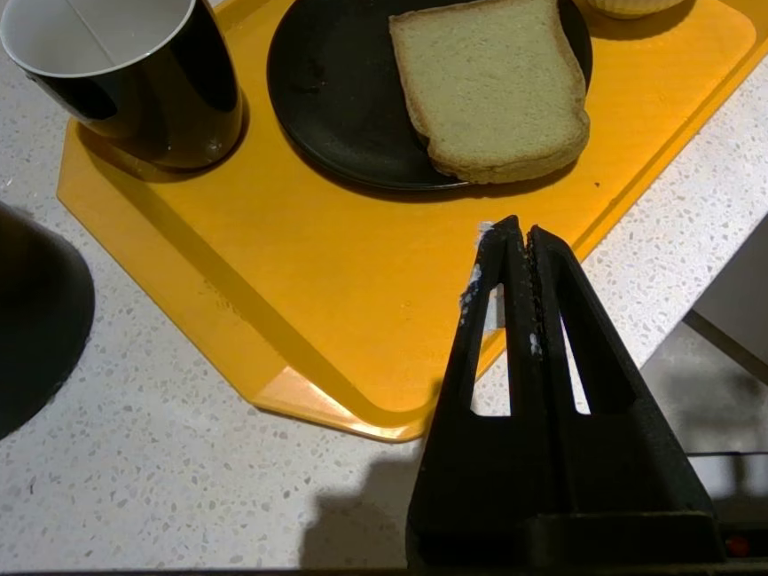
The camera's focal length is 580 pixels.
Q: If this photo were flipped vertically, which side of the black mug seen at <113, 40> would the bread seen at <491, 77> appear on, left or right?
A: right
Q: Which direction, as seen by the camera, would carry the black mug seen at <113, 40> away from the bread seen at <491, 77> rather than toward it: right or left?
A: left
